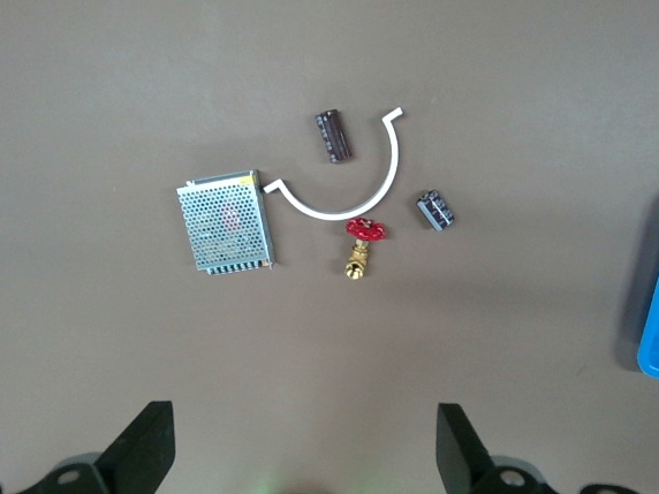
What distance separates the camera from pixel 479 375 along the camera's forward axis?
0.645 metres

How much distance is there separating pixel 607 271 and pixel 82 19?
75.8cm

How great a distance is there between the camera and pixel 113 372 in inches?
26.49

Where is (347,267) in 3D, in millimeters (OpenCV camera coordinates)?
(23, 27, 585)

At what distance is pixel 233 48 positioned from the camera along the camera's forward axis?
0.561 m

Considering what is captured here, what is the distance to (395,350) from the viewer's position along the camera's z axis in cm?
64.3

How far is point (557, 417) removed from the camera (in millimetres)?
654

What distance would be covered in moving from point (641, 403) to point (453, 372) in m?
0.282

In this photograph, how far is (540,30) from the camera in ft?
1.768

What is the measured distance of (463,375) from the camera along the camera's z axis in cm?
64.7

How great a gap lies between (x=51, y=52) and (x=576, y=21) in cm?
65.0

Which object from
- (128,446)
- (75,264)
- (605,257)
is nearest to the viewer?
(128,446)

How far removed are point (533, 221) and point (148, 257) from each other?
20.90 inches

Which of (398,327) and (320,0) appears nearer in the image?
(320,0)

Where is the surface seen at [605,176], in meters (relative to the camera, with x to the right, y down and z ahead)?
(0.357, -0.091, 0.574)

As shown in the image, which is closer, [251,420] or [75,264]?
[75,264]

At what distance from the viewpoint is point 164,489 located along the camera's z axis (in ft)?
2.363

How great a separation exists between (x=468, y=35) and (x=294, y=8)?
0.700 feet

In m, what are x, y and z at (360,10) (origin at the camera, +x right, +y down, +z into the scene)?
(0.037, -0.285, 0.544)

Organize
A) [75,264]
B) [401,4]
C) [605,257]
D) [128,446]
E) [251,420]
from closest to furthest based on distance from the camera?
1. [128,446]
2. [401,4]
3. [605,257]
4. [75,264]
5. [251,420]

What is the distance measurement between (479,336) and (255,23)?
0.511 meters

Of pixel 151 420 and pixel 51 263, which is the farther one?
pixel 51 263

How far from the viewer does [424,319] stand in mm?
629
